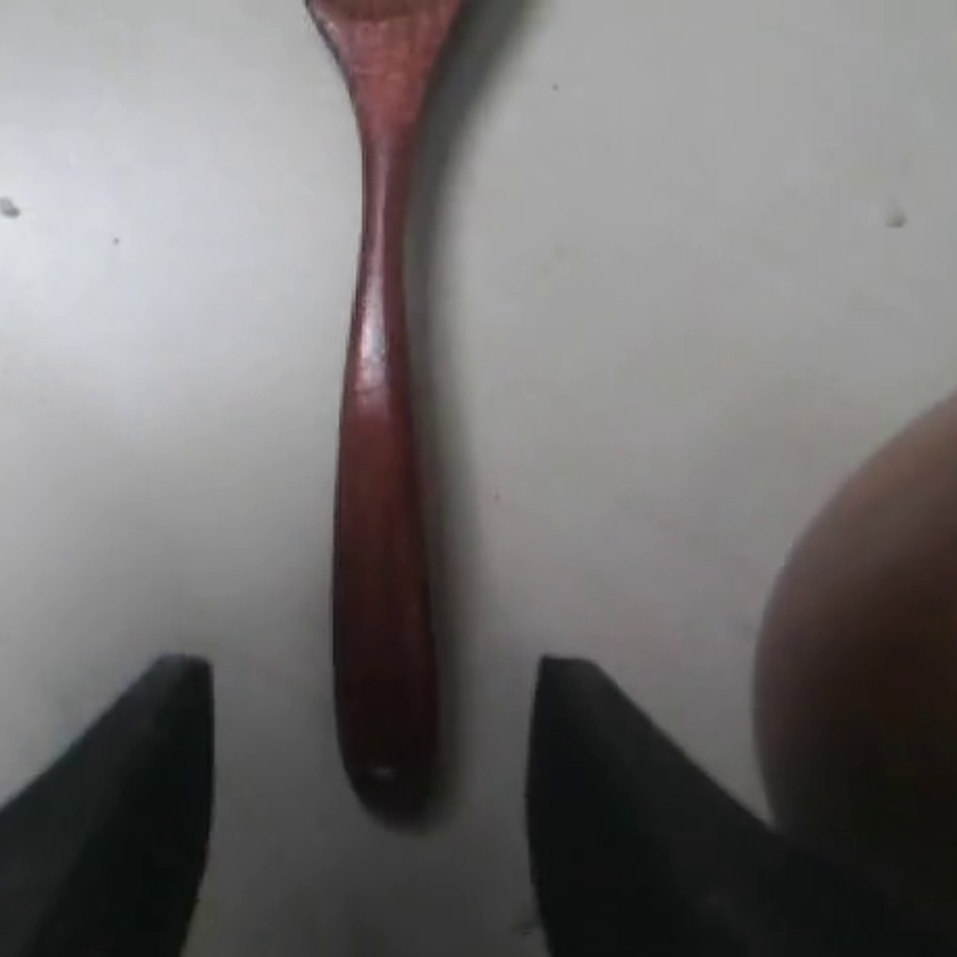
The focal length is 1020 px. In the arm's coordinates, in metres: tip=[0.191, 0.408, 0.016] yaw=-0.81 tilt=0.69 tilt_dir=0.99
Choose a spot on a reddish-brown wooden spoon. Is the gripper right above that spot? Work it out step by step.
Reddish-brown wooden spoon: at (388, 42)
Where the gripper would land: (397, 736)
Error right in the picture ≈ -0.003 m
Error up in the picture ≈ 0.112 m
Picture right, in the arm's axes = (cos(yaw), sin(yaw)) = (cos(-0.81), sin(-0.81)) = (0.689, -0.724)
Picture up, in the arm's axes = (-sin(yaw), cos(yaw)) = (0.724, 0.689)
Move = error right × picture right + error up × picture up = -0.003 × (0.689, -0.724) + 0.112 × (0.724, 0.689) = (0.079, 0.079) m
Target = tip + move = (0.191, 0.408) + (0.079, 0.079) = (0.270, 0.487) m
Distance to move = √(0.079² + 0.079²) = 0.112 m
Lined up (within 0.02 m)? 0.112 ≥ 0.02, so no
